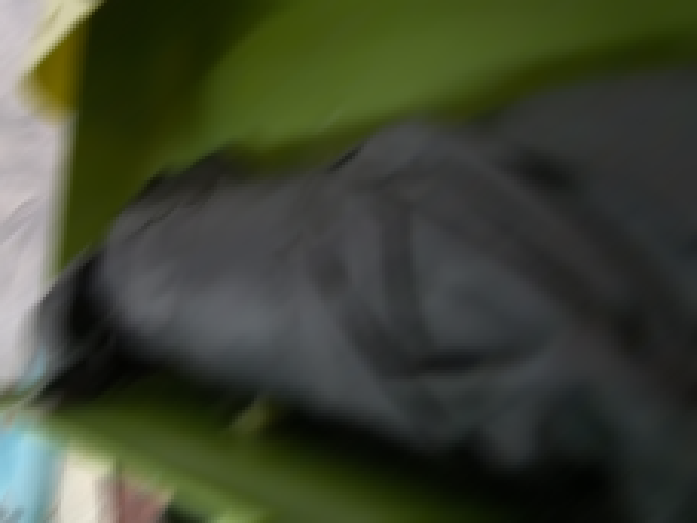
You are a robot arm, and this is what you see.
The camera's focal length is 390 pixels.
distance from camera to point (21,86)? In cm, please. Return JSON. {"estimate_cm": 49.0}
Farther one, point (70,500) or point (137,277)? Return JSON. {"estimate": "point (70,500)"}
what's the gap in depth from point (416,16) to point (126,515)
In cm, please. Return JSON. {"estimate_cm": 23.0}
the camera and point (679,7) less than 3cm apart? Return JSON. {"estimate": false}
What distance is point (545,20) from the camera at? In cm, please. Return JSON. {"estimate_cm": 8.5}
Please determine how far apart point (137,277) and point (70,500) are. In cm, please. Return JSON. {"estimate_cm": 43.4}
